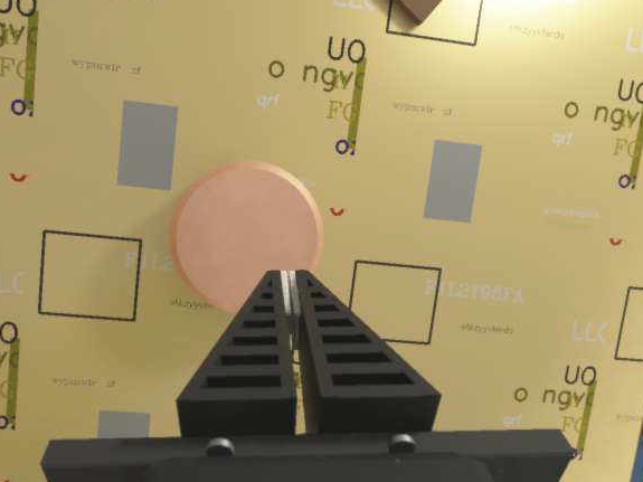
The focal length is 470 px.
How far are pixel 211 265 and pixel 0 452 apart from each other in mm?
183

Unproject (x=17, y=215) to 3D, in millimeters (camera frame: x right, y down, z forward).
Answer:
(-178, -15, 253)

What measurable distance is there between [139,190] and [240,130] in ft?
0.232

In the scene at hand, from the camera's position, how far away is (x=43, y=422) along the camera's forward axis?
0.891 feet

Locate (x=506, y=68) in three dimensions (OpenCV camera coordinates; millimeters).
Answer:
(113, -108, 306)

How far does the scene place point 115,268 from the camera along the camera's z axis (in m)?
0.269

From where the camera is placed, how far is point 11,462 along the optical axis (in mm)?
271

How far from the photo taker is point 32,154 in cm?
25.1

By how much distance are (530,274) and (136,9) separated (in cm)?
29.6

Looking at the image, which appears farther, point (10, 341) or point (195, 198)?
point (10, 341)

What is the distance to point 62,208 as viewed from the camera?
0.258 meters

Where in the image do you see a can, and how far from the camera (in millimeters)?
[243,230], 249 millimeters

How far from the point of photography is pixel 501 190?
0.317m

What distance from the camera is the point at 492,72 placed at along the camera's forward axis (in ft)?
1.000

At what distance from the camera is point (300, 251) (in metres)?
0.257

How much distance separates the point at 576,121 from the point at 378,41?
0.139m
